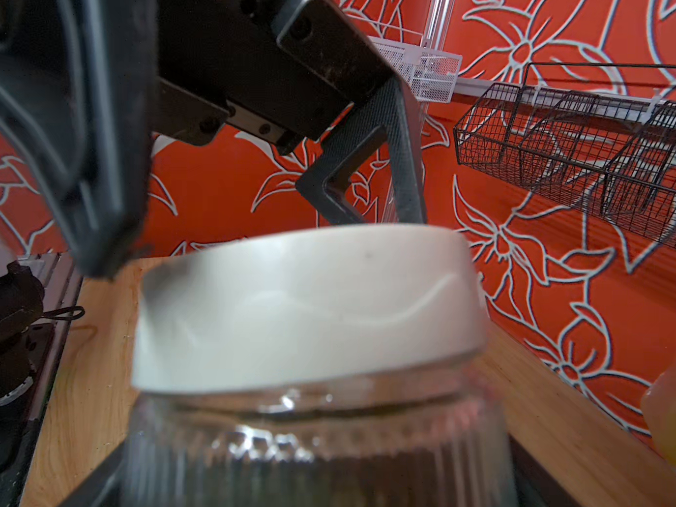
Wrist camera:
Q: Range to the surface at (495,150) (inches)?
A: 25.5 inches, roughly.
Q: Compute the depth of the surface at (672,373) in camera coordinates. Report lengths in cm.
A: That's 23.9 centimeters.
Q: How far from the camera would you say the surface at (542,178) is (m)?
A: Maybe 0.584 meters.
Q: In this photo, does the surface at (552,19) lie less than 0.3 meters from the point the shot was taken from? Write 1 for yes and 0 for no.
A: 0
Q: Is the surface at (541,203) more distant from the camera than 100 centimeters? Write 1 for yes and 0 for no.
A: 0
